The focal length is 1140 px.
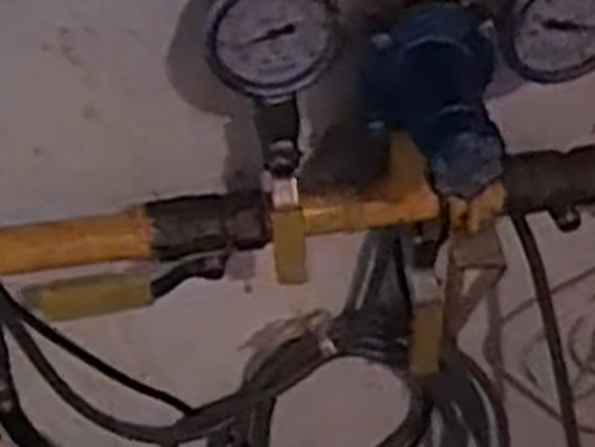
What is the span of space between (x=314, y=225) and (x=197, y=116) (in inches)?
3.56

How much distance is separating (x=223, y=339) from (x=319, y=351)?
67 millimetres

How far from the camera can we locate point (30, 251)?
0.614m

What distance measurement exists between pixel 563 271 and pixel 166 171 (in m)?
0.306

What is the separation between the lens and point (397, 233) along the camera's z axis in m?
0.705

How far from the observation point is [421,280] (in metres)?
0.704

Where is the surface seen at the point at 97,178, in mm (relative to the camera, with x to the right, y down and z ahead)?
(-116, -26, 662)

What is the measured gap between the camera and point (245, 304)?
0.758 metres

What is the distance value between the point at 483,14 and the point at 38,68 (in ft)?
0.769

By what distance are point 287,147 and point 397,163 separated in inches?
2.98

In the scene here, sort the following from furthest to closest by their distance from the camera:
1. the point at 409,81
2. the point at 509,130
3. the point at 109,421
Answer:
the point at 109,421 > the point at 509,130 > the point at 409,81

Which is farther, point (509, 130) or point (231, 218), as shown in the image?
point (509, 130)

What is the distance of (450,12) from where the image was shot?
1.826 ft

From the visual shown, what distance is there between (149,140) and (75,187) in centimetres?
5.4

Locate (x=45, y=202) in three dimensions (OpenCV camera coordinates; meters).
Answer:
(-0.148, -0.012, 0.669)

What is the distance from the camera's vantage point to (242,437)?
2.756 ft

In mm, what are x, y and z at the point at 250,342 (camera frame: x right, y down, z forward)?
(-32, 82, 782)

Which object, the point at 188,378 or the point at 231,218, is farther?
the point at 188,378

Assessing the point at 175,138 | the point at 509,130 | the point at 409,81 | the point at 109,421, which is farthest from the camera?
the point at 109,421

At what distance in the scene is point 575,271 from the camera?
808mm

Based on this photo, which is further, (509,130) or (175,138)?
(509,130)

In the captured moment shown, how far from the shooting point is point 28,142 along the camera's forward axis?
0.645 metres

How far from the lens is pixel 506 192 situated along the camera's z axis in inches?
25.37
